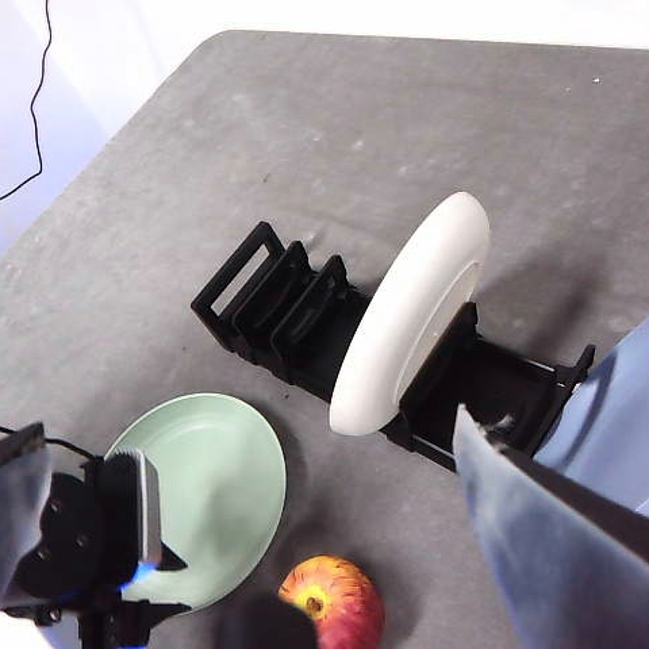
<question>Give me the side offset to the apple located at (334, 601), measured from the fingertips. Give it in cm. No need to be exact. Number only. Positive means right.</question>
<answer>5</answer>
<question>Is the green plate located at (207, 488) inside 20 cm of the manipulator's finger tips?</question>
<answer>no</answer>
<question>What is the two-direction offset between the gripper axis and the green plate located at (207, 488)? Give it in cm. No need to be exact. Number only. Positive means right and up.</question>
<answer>-4, -27</answer>
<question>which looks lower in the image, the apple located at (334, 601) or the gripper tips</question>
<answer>the apple located at (334, 601)</answer>
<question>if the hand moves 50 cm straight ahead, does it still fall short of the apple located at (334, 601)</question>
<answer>no</answer>
